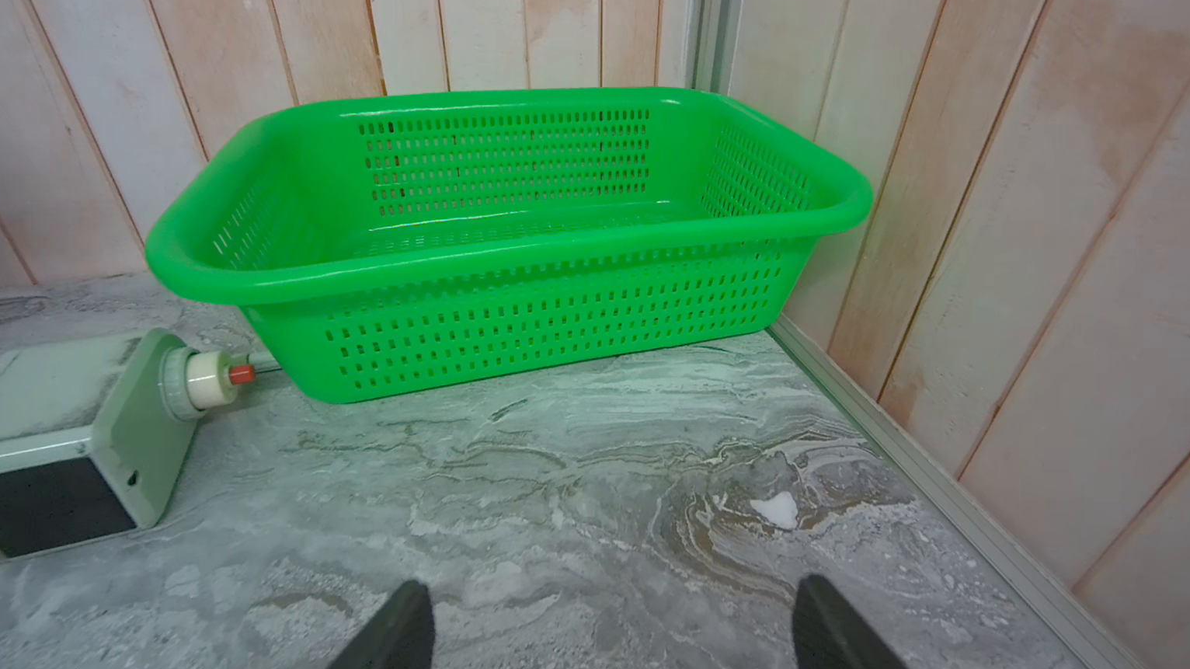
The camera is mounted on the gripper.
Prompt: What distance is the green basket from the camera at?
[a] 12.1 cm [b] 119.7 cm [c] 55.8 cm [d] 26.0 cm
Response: [d]

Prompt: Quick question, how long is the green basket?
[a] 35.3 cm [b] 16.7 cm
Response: [a]

